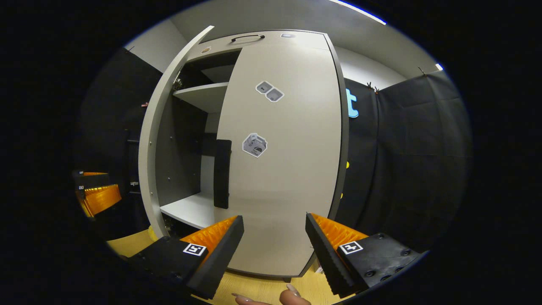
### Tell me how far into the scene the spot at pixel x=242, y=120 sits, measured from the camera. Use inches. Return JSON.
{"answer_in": 9.8}

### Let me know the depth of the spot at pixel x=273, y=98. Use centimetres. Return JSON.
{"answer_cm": 24.6}

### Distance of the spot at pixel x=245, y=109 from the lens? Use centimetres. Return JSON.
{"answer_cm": 25.0}

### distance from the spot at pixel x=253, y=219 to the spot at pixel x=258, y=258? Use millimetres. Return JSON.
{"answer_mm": 146}

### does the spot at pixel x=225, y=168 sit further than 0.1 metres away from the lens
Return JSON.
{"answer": true}

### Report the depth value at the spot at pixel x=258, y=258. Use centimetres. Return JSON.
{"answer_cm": 24.8}

